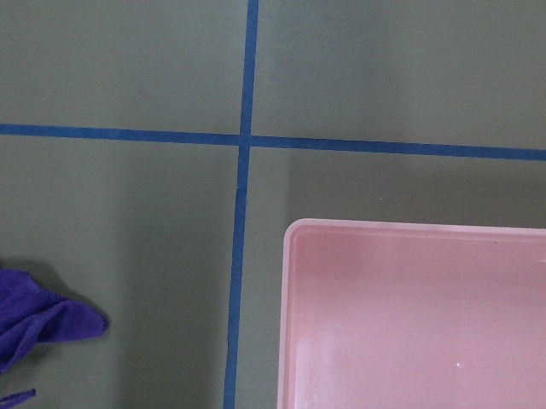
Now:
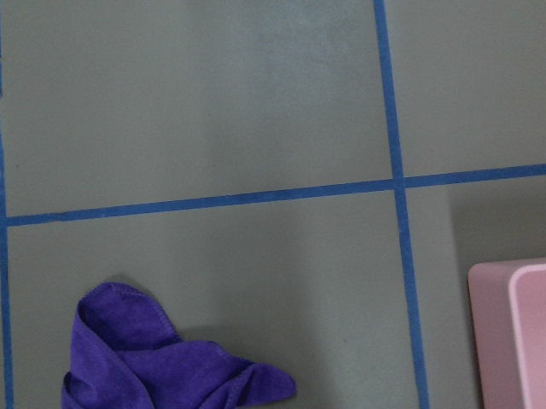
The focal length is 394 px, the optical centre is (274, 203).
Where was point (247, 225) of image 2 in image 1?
[87, 160]
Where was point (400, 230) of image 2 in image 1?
[238, 186]
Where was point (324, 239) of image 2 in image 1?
[162, 184]
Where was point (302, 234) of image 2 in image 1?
[141, 177]
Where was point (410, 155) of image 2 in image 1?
[260, 114]
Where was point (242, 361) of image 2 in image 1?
[56, 296]
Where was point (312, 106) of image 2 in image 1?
[173, 49]
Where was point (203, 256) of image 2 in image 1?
[36, 186]
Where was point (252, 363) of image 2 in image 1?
[65, 299]
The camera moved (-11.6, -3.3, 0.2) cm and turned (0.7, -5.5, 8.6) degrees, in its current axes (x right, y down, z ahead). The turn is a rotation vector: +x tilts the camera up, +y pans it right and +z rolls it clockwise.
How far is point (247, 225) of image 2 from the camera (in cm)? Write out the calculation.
In image 1: (87, 160)
Lens distortion: small
Without the rotation = (87, 160) rotated by (-0.7, 5.5, -8.6) degrees = (128, 191)
Parallax in x = 128 - 247 = -119 px
Pixels from centre = 128 - 274 = -146 px
Depth = (focal length × move right - pixels from centre × move ahead) / parallax = (394 × (-11.6) - (-146) × 0.2) / (-119) = (-4570.4 - (-29.2)) / (-119) = -4541.2 / (-119) = 38.2 cm
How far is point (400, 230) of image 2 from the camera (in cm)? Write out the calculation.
In image 1: (238, 186)
Lens distortion: small
Without the rotation = (238, 186) rotated by (-0.7, 5.5, -8.6) degrees = (274, 194)
Parallax in x = 274 - 400 = -126 px
Pixels from centre = 274 - 274 = 0 px
Depth = (focal length × move right - pixels from centre × move ahead) / parallax = (394 × (-11.6) - 0 × 0.2) / (-126) = (-4570.4 - 0) / (-126) = -4570.4 / (-126) = 36.3 cm
